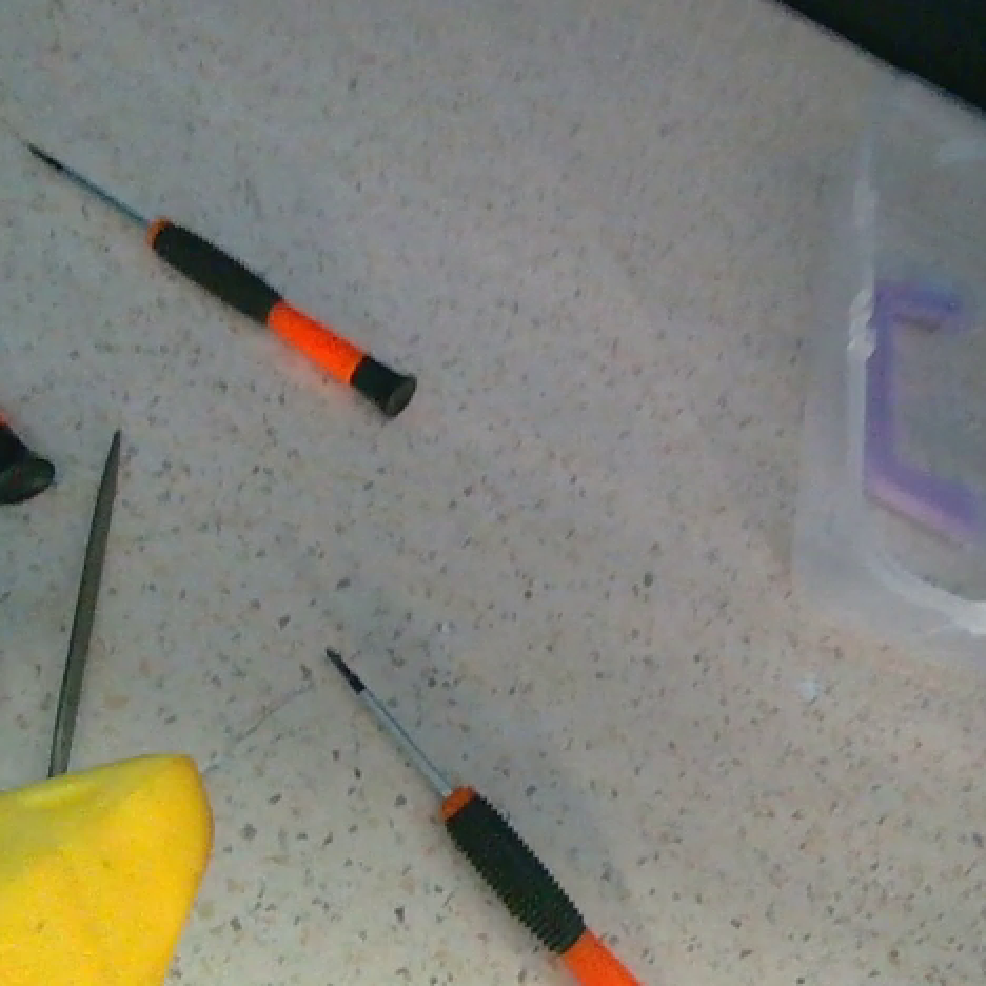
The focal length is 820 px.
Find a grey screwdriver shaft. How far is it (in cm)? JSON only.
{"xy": [371, 700], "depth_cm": 21.3}
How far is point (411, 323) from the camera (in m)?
0.28
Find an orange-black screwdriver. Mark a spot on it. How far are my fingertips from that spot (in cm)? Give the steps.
Where the fingertips would meet: at (613, 805), depth ≈ 9.3 cm
Orange-black screwdriver: at (192, 253), depth ≈ 25.2 cm
Ahead = object depth - fingertip depth = 25.2 - 9.3 = 15.9 cm
Right of the fingertips ≈ -12.8 cm
Down from the fingertips ≈ -11.2 cm
Straight-line distance = √(ahead² + right² + down²) = √(15.9² + (-12.8)² + (-11.2)²) = 23.3 cm
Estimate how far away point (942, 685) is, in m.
0.29
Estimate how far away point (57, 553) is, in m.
0.21
